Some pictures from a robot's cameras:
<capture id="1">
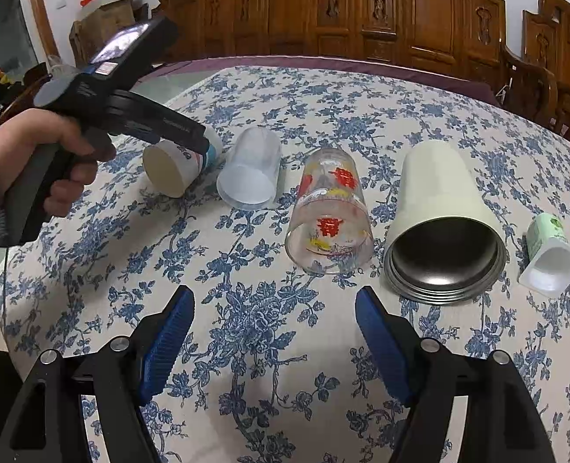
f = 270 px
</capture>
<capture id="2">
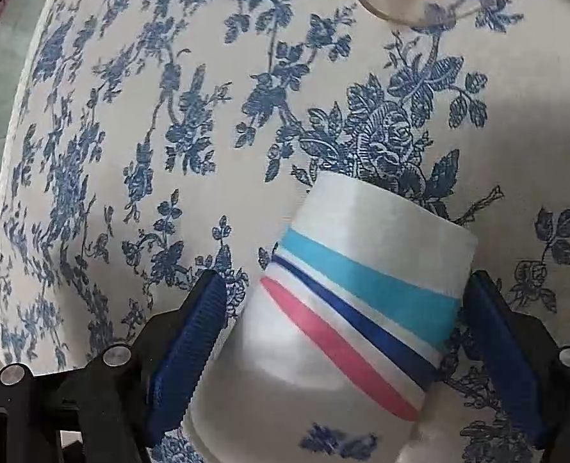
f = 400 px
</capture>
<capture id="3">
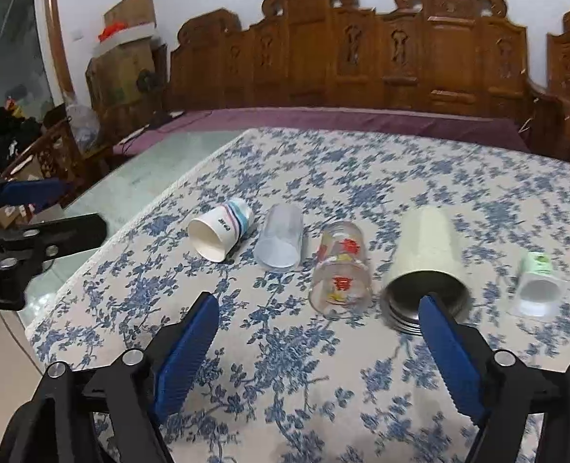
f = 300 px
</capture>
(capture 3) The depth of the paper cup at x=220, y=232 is 392 millimetres.
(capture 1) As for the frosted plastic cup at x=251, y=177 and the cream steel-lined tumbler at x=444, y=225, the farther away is the frosted plastic cup.
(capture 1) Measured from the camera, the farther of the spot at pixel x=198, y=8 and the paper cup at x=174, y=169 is the spot at pixel x=198, y=8.
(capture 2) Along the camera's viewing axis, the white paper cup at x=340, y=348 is 88 millimetres out.
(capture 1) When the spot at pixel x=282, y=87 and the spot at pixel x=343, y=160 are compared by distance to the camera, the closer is the spot at pixel x=343, y=160.
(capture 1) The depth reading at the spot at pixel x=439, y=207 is 142 millimetres.
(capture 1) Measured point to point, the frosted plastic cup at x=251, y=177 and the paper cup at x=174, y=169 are 87 millimetres apart.
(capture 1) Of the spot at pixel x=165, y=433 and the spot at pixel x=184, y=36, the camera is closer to the spot at pixel x=165, y=433.
